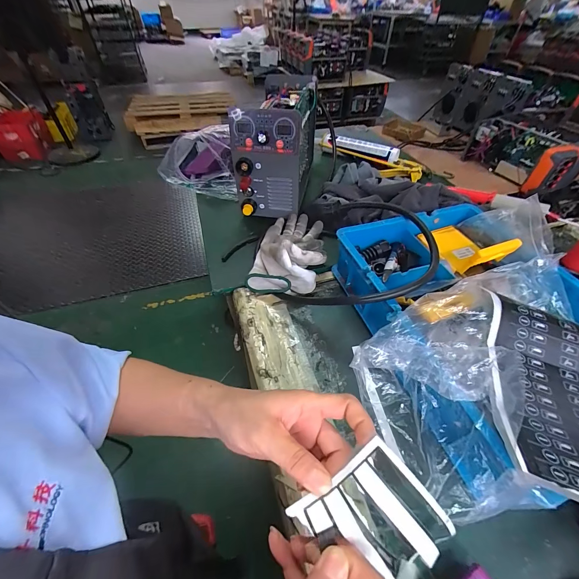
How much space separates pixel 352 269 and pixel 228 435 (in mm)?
296

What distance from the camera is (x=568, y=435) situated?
234mm

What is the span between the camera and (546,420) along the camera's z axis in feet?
0.79

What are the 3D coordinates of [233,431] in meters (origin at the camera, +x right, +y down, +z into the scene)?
(-0.044, 0.112, 0.219)

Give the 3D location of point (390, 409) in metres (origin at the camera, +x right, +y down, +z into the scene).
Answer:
(0.110, 0.130, 0.301)

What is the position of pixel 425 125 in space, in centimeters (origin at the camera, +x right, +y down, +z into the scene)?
(88.7, -106.7, 180.9)

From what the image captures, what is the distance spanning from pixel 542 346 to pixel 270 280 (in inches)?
13.56

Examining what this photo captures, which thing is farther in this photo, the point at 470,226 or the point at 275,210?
the point at 275,210

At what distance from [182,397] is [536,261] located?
0.48 meters

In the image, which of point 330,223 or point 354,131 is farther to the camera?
point 354,131

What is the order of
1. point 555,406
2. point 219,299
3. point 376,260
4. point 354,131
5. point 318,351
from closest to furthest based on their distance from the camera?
point 555,406, point 318,351, point 376,260, point 354,131, point 219,299

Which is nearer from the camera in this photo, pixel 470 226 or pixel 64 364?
pixel 64 364

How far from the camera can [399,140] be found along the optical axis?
1.78 meters

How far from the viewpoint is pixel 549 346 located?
28.9 cm

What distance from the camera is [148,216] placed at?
203.1cm

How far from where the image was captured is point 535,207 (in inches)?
16.08

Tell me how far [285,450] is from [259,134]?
1.520 feet

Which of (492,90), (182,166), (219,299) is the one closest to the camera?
(182,166)

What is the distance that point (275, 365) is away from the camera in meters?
0.37

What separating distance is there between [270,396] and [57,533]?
0.16 meters

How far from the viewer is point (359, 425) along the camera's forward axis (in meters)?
0.22

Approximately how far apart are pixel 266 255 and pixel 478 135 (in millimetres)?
1624

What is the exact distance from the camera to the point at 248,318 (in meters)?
0.43
